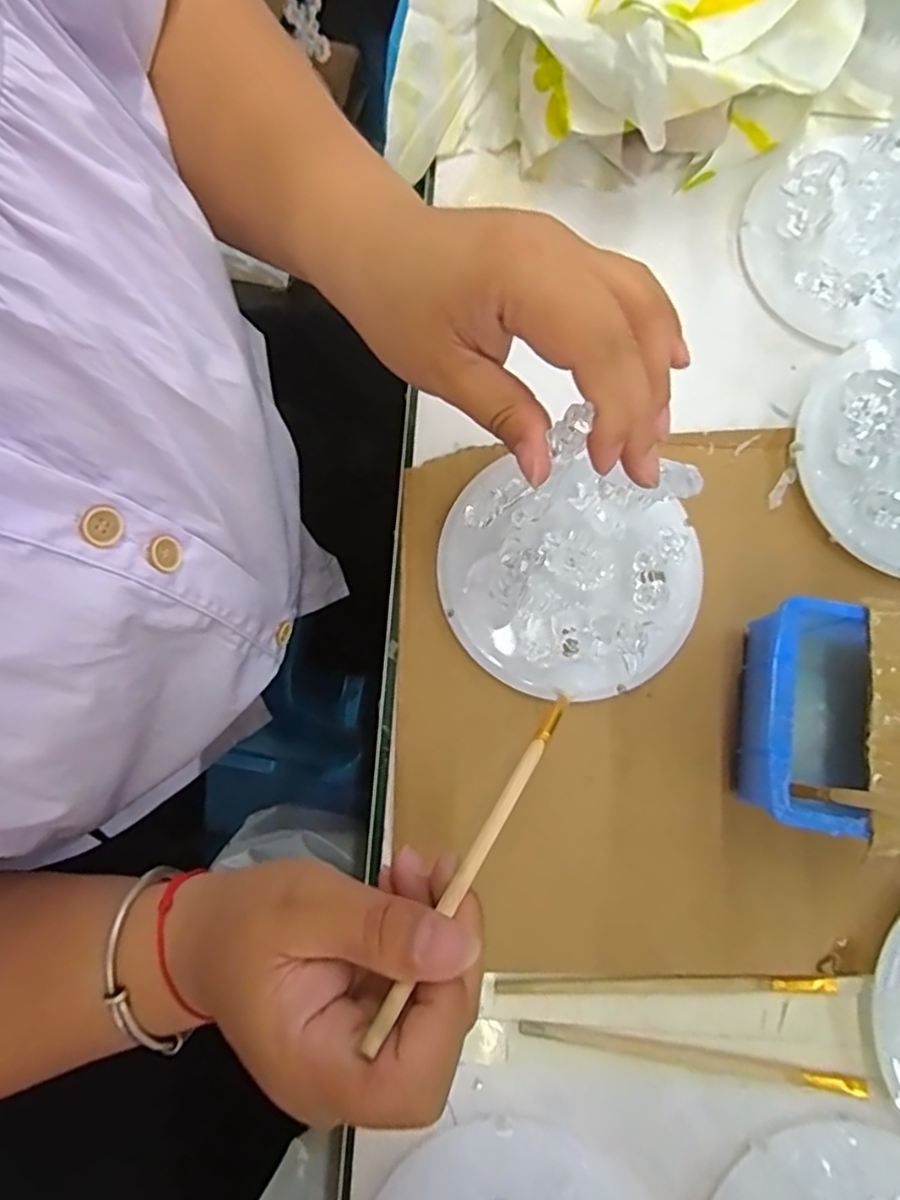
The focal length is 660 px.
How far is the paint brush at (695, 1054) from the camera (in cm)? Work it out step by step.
Edges: (518, 1027), (870, 1089)
True size across the view ≈ 16.1 cm
Size in pixels = √((870 - 518)² + (1089 - 1027)²) = 357 px
Distance = focal length · true size / size in pixels = 660 · 16.1 / 357 = 29.8 cm
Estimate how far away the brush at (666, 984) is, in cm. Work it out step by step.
Edges: (491, 984), (837, 984)
True size across the view ≈ 15.8 cm
Size in pixels = 837 - 491 = 346 px
Distance = focal length · true size / size in pixels = 660 · 15.8 / 346 = 30.1 cm
